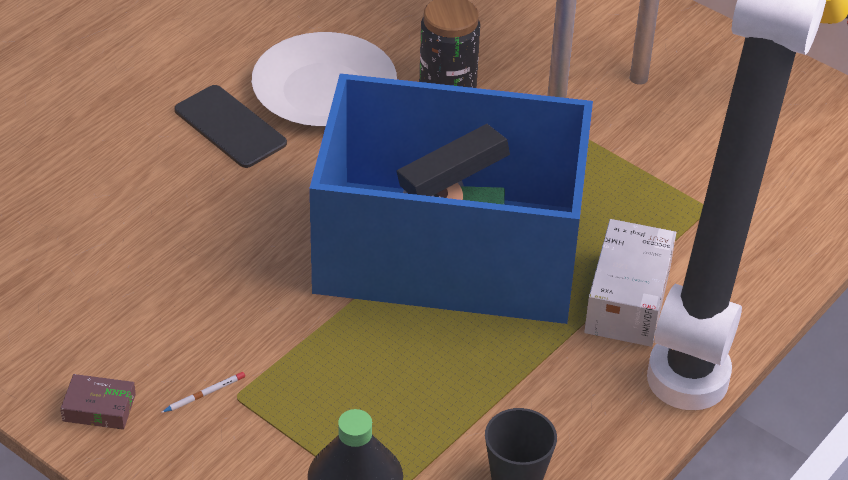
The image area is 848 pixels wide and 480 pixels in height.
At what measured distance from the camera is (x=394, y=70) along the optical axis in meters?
2.452

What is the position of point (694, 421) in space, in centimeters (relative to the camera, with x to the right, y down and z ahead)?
(30.0, 20.1, 207.6)

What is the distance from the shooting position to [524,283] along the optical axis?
2133 mm

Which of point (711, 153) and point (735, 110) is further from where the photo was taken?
point (711, 153)

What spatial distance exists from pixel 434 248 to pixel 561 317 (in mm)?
175

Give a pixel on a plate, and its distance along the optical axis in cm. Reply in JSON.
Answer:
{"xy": [313, 73], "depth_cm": 247.3}

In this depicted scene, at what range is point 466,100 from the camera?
7.230 ft

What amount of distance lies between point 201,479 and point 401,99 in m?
0.518

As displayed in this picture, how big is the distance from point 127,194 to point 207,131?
142 mm

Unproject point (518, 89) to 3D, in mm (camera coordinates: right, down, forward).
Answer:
(124, -198, 2467)

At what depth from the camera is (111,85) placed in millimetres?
2452

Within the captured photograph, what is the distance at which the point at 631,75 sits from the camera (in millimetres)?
2479

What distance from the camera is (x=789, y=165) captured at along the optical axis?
2.376 m

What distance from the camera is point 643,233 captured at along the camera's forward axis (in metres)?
2.190

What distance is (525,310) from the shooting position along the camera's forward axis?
2164mm

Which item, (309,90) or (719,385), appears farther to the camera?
(309,90)

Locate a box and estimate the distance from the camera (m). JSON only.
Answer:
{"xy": [98, 401], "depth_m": 2.044}

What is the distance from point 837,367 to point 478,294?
35.17 inches
